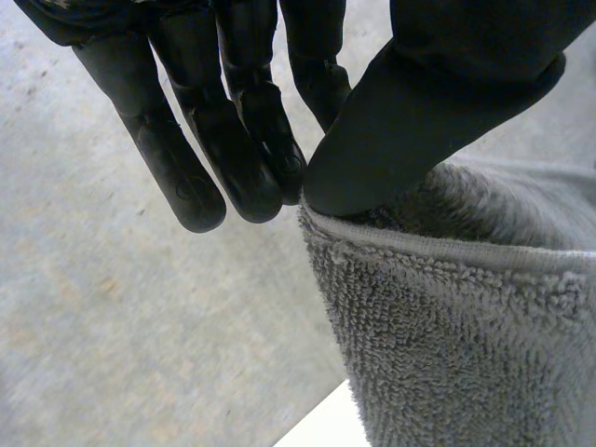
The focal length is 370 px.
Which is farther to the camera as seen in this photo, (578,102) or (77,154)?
(578,102)

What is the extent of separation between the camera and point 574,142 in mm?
915

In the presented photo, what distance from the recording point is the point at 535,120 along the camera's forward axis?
2.934ft

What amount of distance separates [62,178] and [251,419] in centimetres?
54.4

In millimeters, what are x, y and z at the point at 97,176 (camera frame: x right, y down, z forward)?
(-362, -90, 652)

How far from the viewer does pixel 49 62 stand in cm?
66.9

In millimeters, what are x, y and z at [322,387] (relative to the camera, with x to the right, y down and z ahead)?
(46, 311, 703)

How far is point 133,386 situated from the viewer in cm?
61.0

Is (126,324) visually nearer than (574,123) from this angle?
Yes

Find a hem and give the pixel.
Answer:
(438,244)

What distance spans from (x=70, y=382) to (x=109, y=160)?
38.1 centimetres

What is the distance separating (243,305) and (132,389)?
0.229 metres

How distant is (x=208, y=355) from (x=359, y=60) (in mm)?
724

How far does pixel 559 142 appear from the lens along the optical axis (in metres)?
0.905

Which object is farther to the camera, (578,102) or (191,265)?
(578,102)

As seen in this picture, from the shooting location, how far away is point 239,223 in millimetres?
708

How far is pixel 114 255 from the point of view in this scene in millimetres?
634

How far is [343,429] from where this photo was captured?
0.571 meters
